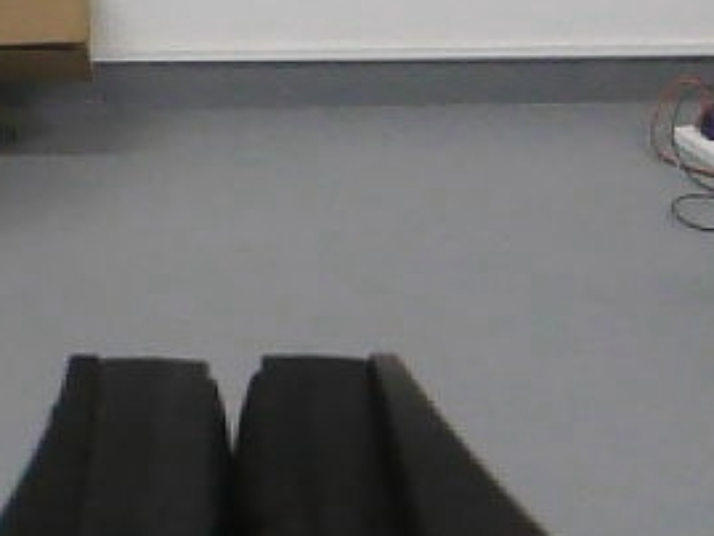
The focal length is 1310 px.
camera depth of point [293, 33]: 9 feet.
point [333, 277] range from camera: 7 feet.
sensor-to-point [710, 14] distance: 9 feet.
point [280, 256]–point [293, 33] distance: 2 feet.
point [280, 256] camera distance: 7 feet.
